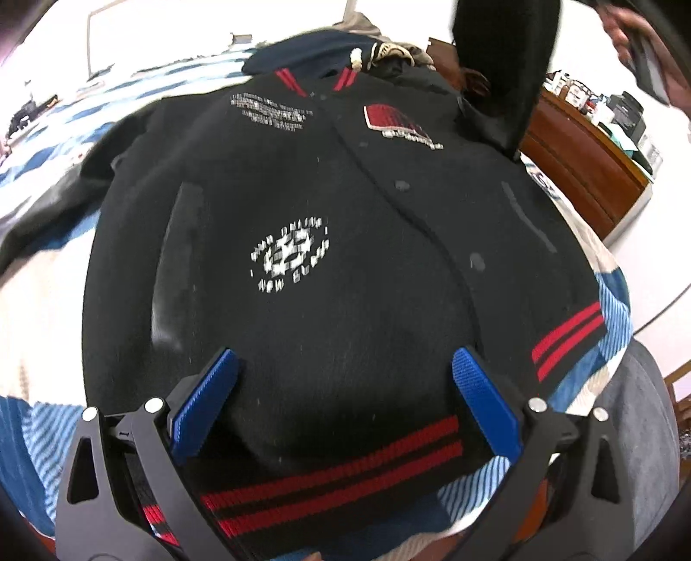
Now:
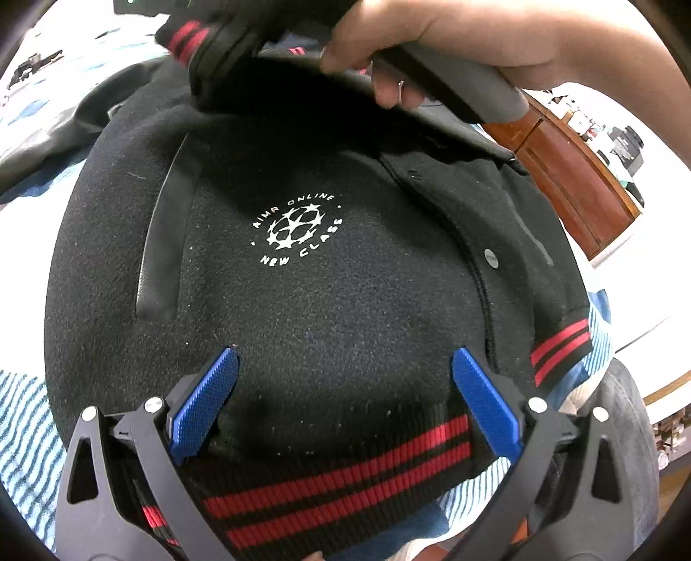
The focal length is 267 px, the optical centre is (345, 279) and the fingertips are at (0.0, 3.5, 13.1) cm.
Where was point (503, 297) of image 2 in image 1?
[493, 298]
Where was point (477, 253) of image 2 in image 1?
[462, 260]
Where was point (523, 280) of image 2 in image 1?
[513, 277]
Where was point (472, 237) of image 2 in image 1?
[456, 245]
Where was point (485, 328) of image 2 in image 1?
[473, 332]
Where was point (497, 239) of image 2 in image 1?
[485, 241]
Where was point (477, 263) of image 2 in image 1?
[462, 269]
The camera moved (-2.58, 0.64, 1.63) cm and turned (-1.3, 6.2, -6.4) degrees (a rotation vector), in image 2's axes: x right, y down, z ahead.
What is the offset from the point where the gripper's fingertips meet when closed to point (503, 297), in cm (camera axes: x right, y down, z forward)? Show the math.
In image 1: (493, 298)
Lens distortion: too large to triangulate
Estimated depth ≈ 15.3 cm
Right of the camera ≈ 10.4 cm
Down from the camera ≈ 1.2 cm
Offset = (right, down, depth) - fingertips = (10.4, 1.2, 15.3) - (0.0, 3.5, 13.1) = (10.4, -2.3, 2.2) cm
Would closing now pinch that exact spot? no
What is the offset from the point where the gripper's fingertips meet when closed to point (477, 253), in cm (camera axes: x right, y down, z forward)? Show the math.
In image 1: (462, 260)
Lens distortion: too large to triangulate
Estimated depth ≈ 15.9 cm
Right of the camera ≈ 8.6 cm
Down from the camera ≈ -1.7 cm
Offset = (right, down, depth) - fingertips = (8.6, -1.7, 15.9) - (0.0, 3.5, 13.1) = (8.6, -5.2, 2.8) cm
Would closing now pinch that exact spot? no
